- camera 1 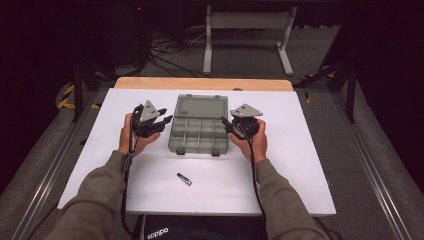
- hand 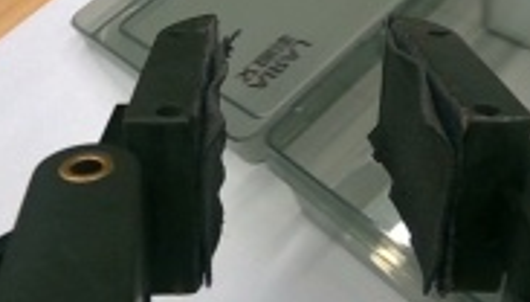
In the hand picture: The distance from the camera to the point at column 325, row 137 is 19.5cm.
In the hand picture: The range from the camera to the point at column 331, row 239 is 19.4cm.
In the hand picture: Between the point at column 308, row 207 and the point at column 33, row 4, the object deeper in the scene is the point at column 33, row 4.
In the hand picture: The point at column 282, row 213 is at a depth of 20.5cm.
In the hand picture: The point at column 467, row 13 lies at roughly 21.0cm from the camera.
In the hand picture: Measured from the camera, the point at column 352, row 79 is 18.2cm away.
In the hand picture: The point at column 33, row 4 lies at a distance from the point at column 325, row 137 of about 22.3cm.
